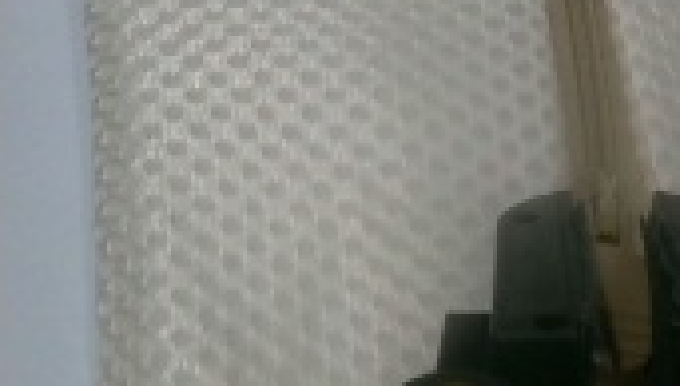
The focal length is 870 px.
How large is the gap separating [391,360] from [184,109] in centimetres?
4.4

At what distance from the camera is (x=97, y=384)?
12.9cm

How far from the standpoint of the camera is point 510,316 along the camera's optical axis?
78 mm

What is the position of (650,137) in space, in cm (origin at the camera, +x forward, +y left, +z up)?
(11.9, -4.4, 0.8)

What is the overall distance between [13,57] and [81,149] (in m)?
0.019

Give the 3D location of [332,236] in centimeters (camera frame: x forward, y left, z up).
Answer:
(11.4, 0.1, -0.6)

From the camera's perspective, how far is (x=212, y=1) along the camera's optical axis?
147mm

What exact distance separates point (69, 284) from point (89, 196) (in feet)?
0.044

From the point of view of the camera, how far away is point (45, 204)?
0.139 metres

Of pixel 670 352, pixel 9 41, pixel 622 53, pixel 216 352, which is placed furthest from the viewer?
pixel 9 41

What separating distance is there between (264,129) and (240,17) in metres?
0.031

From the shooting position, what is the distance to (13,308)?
134mm

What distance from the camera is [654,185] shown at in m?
0.115

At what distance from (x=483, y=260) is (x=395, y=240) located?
1.2 cm

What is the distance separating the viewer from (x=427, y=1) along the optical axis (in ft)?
0.461

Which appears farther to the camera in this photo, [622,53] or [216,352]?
[622,53]

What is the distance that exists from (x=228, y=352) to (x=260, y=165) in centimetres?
2.6

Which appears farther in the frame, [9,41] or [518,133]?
[9,41]

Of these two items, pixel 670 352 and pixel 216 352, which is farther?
pixel 216 352

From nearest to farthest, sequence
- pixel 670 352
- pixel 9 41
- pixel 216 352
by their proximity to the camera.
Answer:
pixel 670 352
pixel 216 352
pixel 9 41

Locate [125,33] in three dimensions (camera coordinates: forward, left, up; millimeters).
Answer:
(146, 32, 25)

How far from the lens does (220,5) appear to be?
0.480 ft

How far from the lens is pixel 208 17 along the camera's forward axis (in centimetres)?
14.4
